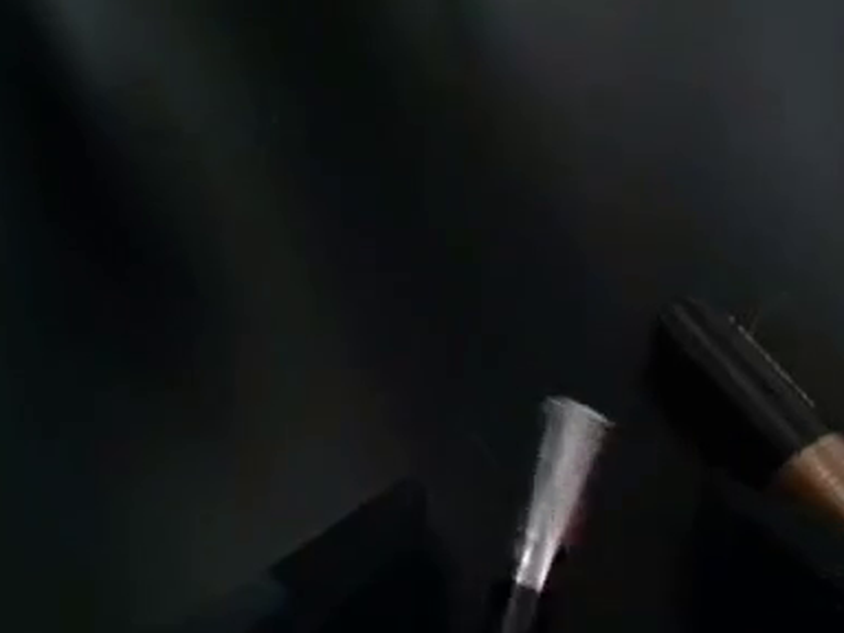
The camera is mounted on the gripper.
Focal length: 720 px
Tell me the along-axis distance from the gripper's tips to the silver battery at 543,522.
0.3 inches
